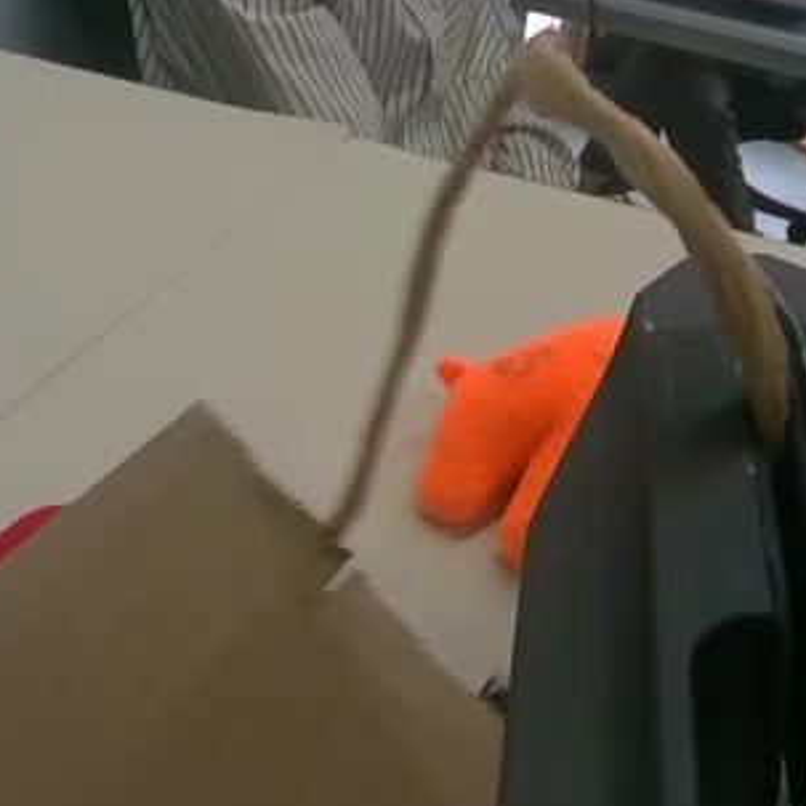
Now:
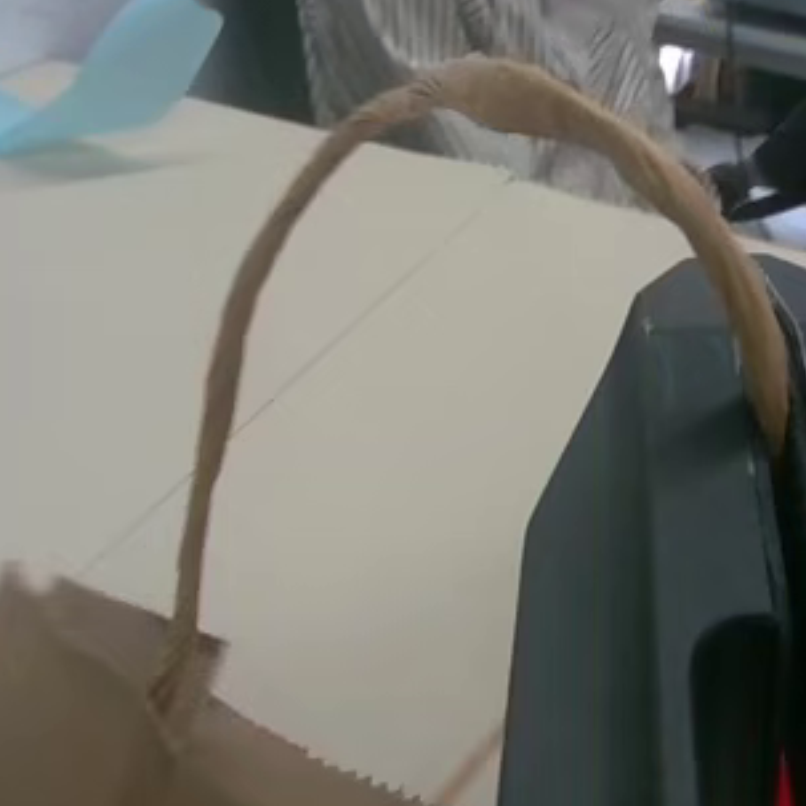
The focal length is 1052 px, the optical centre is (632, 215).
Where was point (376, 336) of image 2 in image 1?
[190, 302]
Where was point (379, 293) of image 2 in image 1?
[196, 256]
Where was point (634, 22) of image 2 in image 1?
out of view
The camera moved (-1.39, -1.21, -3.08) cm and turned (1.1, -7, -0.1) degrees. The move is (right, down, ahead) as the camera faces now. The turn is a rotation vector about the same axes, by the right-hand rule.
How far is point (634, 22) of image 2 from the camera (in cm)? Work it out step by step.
Match in image 1: out of view, so can't triangulate
Depth by eye ≈ 104.6 cm
